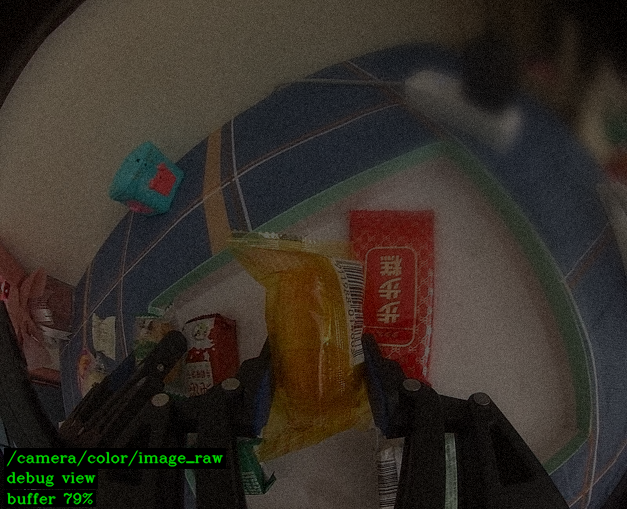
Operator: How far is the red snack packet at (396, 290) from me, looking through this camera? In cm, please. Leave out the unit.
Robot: 13.6
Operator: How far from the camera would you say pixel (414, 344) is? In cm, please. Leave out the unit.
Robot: 12.2
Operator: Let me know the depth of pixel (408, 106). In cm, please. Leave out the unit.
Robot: 19.2
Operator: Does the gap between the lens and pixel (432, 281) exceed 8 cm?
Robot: Yes.
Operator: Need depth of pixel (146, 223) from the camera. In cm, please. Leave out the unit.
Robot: 29.5
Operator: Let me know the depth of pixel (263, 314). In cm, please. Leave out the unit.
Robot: 17.5
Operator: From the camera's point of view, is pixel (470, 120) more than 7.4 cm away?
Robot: Yes.
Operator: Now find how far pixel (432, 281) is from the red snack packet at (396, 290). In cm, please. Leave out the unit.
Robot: 2.3
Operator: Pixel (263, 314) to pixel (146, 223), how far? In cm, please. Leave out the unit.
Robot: 27.6
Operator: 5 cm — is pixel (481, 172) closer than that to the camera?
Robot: No.
